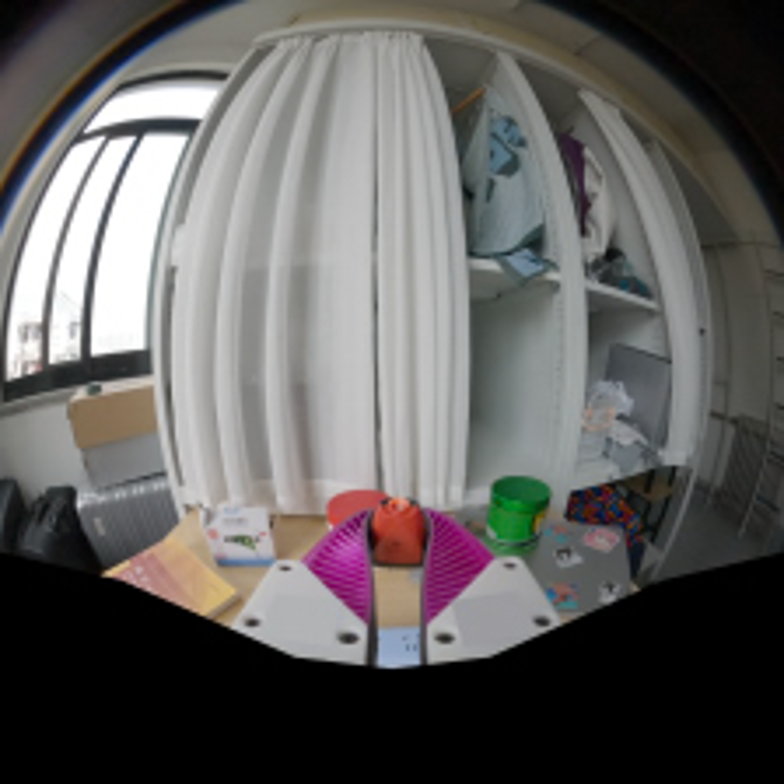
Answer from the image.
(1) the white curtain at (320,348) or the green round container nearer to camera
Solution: the green round container
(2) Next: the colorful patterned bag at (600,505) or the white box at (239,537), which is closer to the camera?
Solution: the white box
